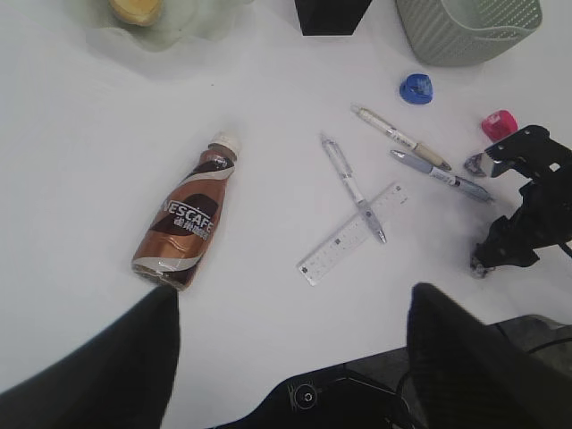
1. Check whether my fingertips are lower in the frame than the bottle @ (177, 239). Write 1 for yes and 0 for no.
1
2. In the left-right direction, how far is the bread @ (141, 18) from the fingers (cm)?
left: 15.9 cm
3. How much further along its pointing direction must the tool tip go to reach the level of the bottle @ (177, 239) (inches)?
10.1 in
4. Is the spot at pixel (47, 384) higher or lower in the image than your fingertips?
lower
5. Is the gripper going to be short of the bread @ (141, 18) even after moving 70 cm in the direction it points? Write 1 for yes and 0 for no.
0
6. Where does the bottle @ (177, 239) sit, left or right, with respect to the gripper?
left
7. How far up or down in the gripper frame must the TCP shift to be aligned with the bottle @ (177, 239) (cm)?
down: 10.3 cm
